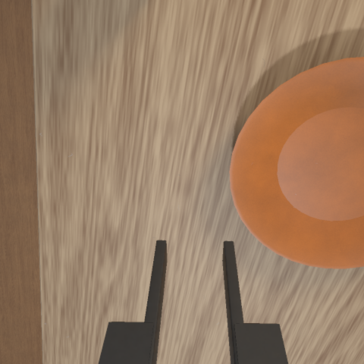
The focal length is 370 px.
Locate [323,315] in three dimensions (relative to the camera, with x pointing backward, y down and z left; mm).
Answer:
(-364, 133, -141)

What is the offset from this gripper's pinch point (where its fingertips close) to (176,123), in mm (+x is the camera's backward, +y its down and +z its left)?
(-140, -75, 10)

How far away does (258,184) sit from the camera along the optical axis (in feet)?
0.972

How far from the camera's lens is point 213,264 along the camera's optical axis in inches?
13.96

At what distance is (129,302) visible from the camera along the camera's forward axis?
0.394 metres

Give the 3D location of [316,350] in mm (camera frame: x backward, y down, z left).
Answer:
(-387, 179, -143)

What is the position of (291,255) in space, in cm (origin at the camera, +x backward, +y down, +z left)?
(-31.3, 6.3, -9.4)

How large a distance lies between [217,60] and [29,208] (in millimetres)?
1385

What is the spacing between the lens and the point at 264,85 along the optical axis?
272 mm

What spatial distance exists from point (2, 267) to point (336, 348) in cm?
160.8

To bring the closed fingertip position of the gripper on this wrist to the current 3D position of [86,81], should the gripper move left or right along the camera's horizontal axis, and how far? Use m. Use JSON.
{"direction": "left", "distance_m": 0.080}

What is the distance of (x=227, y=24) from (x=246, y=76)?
0.125ft

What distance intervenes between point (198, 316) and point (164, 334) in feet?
0.166

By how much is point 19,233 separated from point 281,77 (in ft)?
4.968

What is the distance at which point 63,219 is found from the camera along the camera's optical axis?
357mm

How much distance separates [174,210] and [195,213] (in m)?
0.019

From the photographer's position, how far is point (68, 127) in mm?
312

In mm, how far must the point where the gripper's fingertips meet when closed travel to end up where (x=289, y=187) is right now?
169

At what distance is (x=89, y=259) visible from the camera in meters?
0.375

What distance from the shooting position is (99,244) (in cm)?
36.4

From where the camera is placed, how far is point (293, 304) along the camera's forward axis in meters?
0.363
